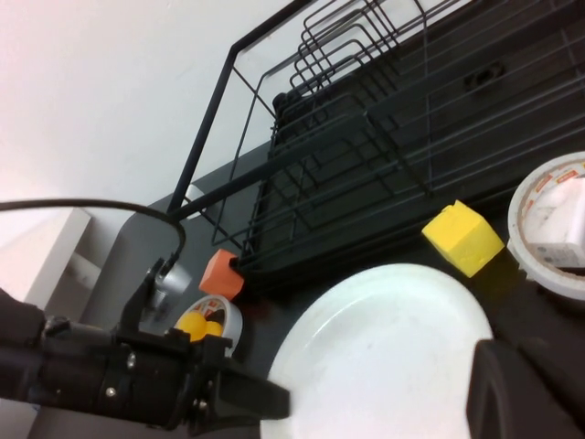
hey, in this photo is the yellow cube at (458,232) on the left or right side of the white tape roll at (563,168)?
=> left
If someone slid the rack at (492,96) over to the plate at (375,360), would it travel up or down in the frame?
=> down
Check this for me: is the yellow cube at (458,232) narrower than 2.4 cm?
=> no
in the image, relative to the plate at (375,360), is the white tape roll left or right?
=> right
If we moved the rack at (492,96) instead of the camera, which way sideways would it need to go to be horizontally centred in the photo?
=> left
